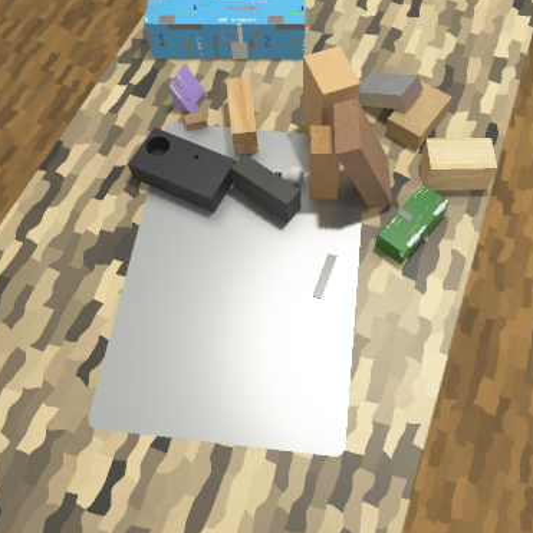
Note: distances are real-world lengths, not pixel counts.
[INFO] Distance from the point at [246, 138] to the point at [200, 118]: 9.7 cm
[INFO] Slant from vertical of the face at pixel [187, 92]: 28°
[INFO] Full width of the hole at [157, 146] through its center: 3.5 cm
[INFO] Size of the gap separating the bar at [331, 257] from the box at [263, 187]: 7.6 cm
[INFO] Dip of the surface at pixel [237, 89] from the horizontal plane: 0°
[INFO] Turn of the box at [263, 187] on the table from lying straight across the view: 39°
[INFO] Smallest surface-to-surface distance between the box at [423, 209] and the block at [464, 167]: 1.3 cm
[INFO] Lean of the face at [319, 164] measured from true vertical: 0°
